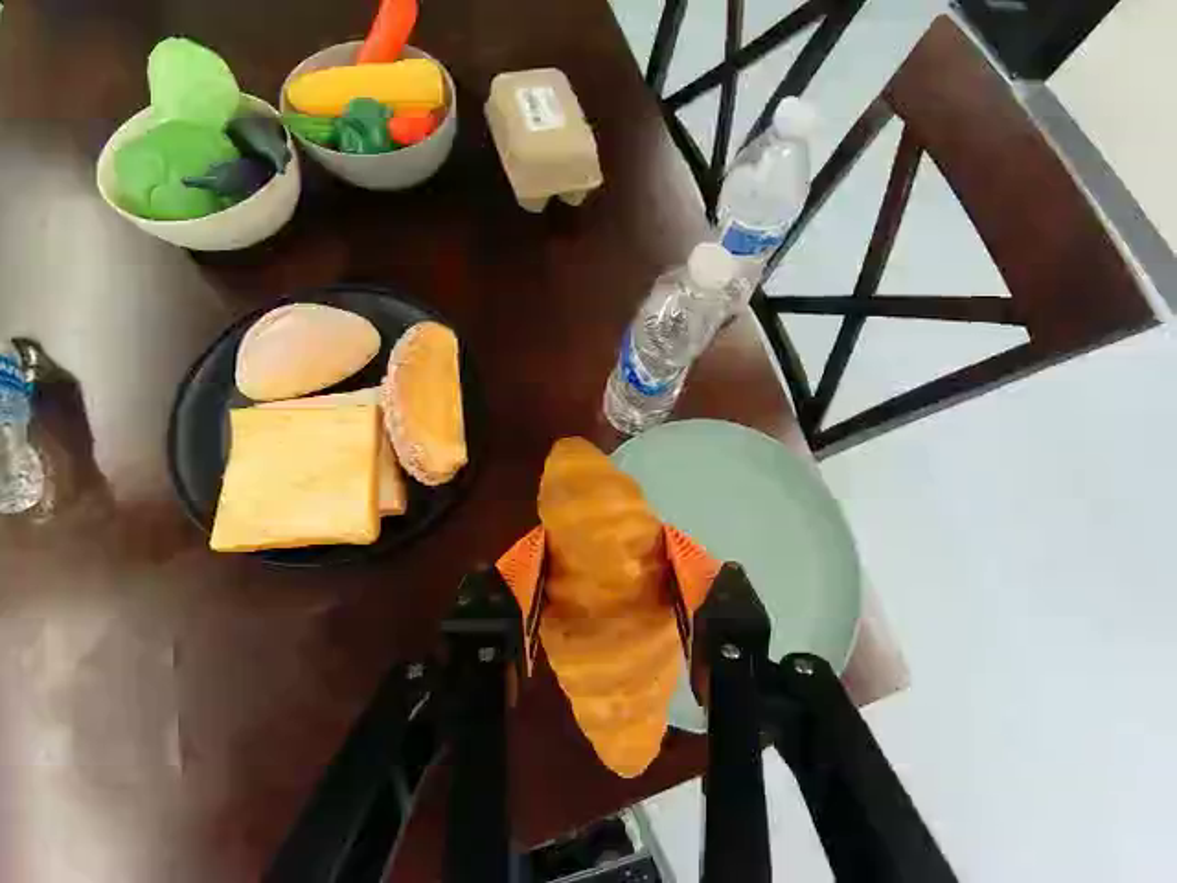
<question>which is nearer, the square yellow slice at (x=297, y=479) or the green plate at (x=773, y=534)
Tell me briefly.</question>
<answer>The square yellow slice sits closer.</answer>
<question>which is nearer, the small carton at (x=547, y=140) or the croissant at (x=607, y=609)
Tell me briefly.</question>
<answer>The croissant sits closer.</answer>
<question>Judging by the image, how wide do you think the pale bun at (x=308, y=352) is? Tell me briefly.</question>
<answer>72 mm or so.</answer>
